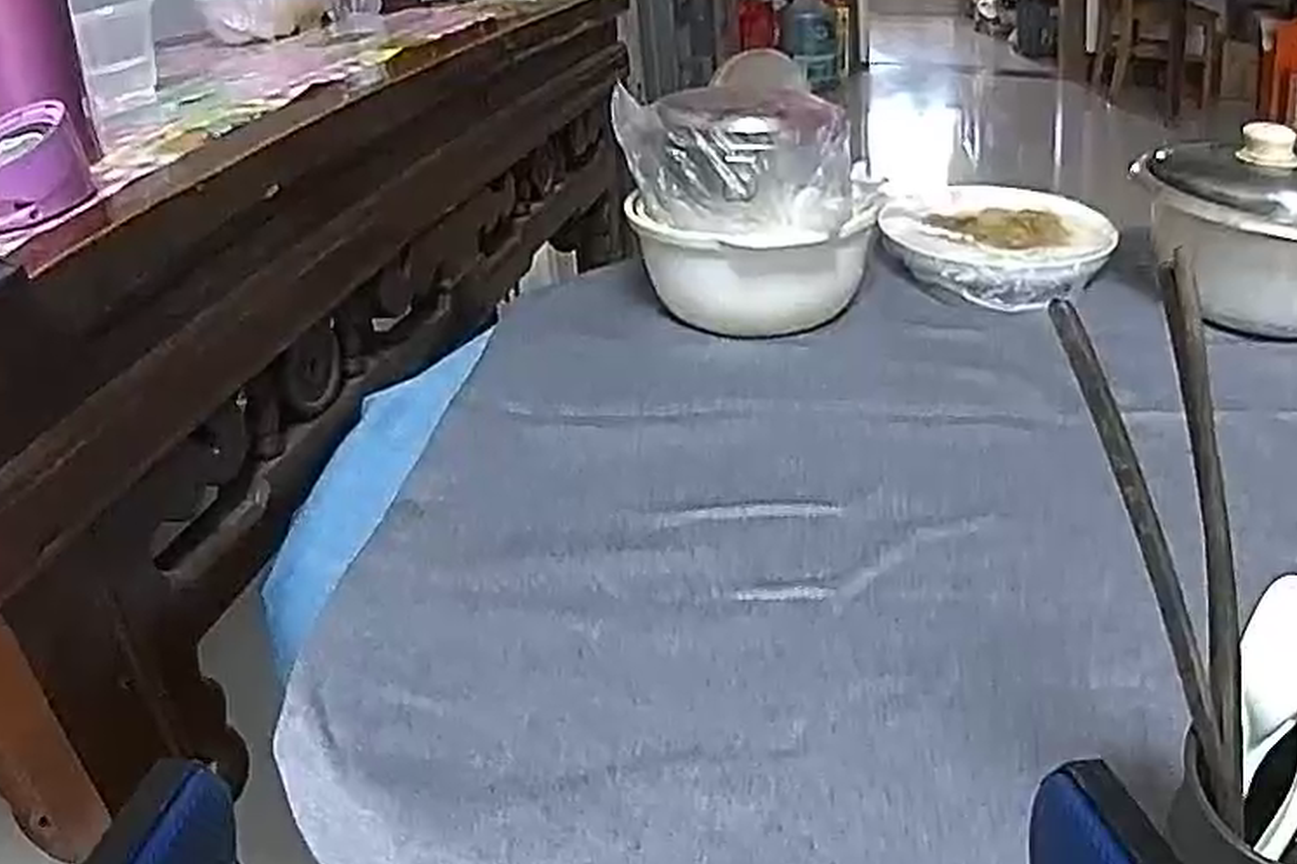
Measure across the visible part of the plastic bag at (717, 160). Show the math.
True span ≈ 15.1 cm
Opposite edges: (630, 167), (850, 151)
Span in pixels = √((850 - 630)² + (167 - 151)²) = 221 px
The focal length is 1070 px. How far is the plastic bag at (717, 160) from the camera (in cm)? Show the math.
Distance from the camera = focal length · true span / span in pixels = 1070 · 15.1 / 221 = 73.1 cm
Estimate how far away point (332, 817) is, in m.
0.411
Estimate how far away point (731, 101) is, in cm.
69.5
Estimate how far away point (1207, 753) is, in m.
0.266
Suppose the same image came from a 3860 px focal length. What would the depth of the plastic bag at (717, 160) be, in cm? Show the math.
Distance from the camera = focal length · true span / span in pixels = 3860 · 15.1 / 221 = 263.7 cm
